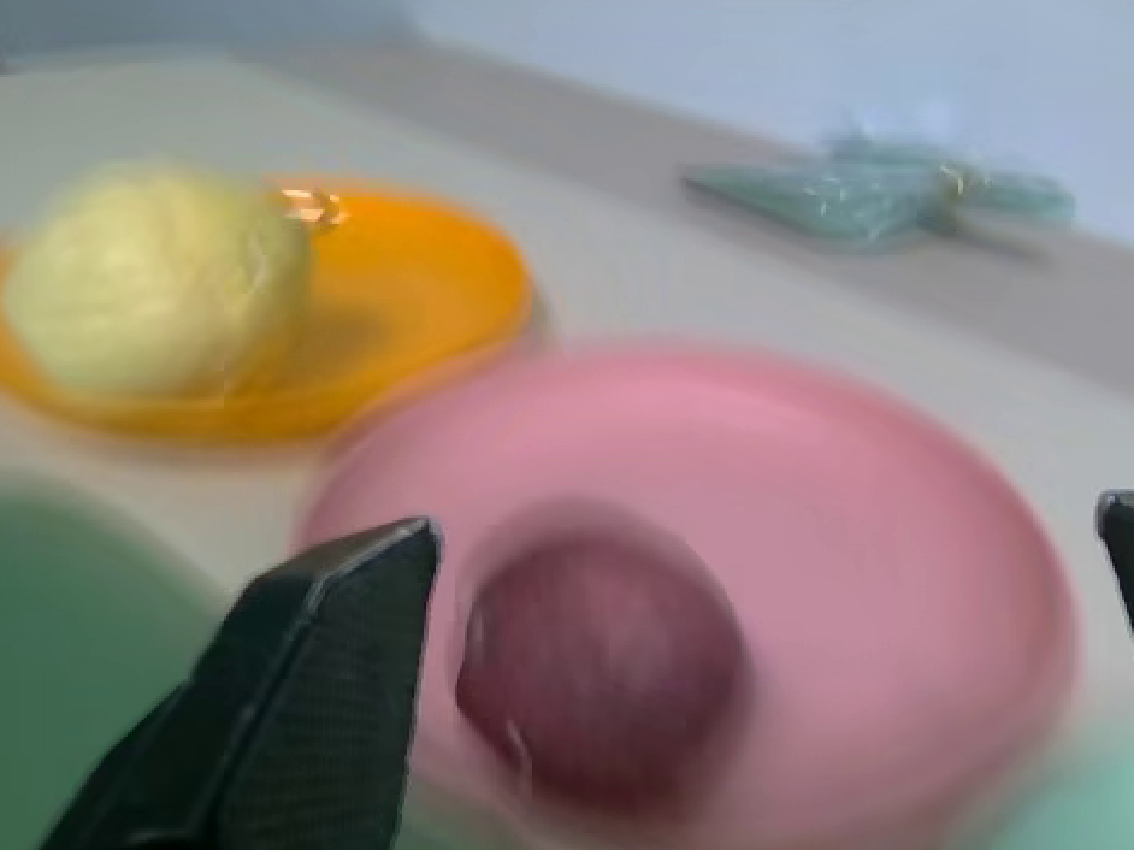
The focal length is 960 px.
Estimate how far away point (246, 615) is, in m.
0.071
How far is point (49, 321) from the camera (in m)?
0.266
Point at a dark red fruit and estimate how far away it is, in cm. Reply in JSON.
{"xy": [603, 665], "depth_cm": 18.3}
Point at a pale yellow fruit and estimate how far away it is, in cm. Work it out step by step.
Location: (160, 280)
Edge pixels: (155, 164), (155, 396)
Span in the image = 396 - 164 = 232 px
True span: about 7.0 cm
Depth = focal length * true span / span in the image = 960 * 7.0 / 232 = 29.0 cm
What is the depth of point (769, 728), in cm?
20.7
